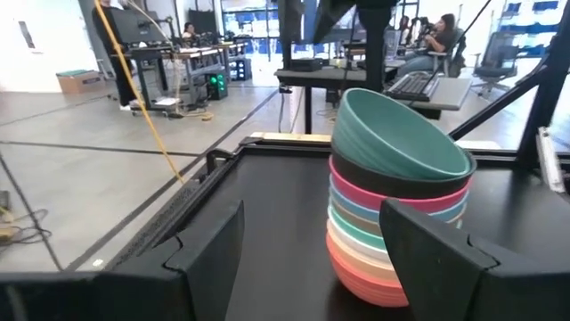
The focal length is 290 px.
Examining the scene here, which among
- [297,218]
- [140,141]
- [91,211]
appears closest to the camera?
[297,218]

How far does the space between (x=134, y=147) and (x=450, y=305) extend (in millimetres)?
3726

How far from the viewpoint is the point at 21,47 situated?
5.204 meters

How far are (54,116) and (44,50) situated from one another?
67.39 inches

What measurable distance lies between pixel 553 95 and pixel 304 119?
163.6cm

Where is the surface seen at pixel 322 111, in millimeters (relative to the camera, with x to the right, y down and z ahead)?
(466, -667, 3775)

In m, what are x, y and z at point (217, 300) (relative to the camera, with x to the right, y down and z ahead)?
(-0.019, 0.037, 0.078)

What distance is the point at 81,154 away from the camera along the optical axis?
320.4 centimetres

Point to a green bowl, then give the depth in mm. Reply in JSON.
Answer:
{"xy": [392, 134], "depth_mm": 361}

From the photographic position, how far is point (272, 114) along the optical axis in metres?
4.325

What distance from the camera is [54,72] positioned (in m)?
5.537

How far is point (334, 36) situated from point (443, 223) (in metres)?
1.385

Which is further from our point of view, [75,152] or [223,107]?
[223,107]

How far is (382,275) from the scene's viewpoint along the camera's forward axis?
0.305m

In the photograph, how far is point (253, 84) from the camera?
6144 millimetres

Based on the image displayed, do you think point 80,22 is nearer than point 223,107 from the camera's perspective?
No

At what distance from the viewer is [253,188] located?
64.8 centimetres

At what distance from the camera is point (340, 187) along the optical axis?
30.7cm
